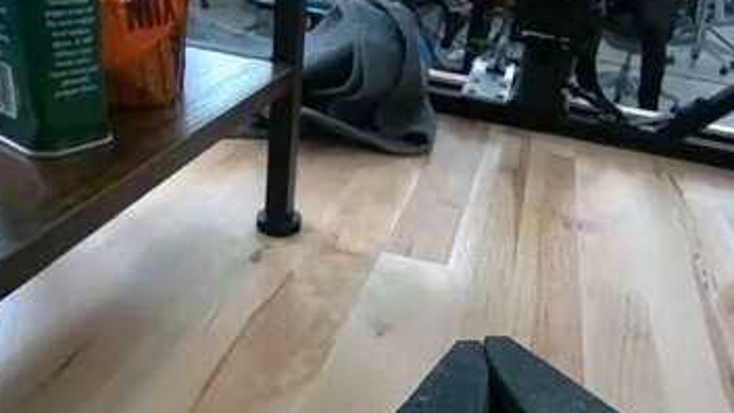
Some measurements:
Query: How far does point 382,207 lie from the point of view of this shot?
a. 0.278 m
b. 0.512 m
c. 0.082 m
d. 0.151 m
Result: b
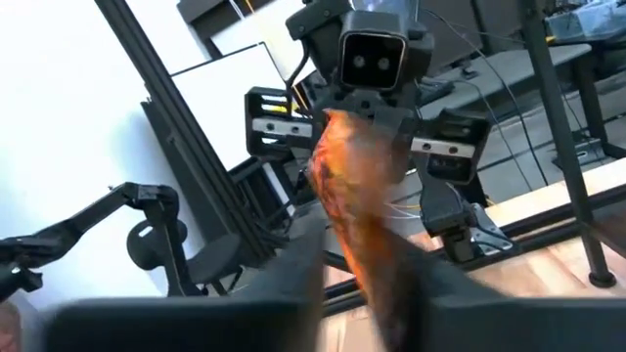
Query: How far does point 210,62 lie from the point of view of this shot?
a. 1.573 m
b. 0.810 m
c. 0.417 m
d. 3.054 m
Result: d
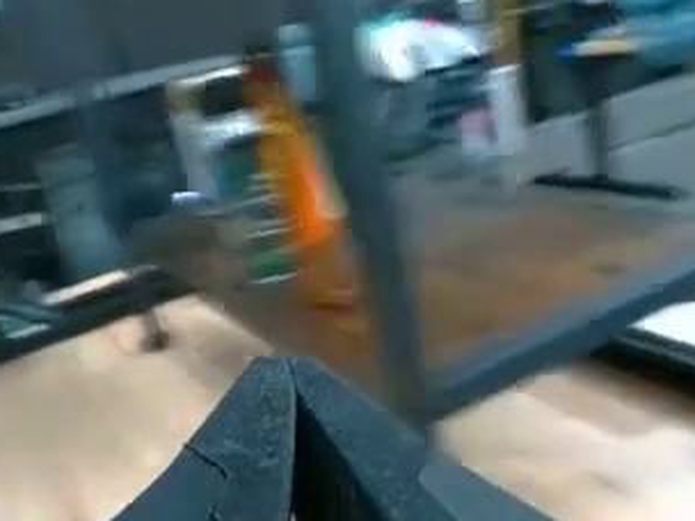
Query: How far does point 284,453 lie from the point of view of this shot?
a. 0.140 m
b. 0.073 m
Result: b
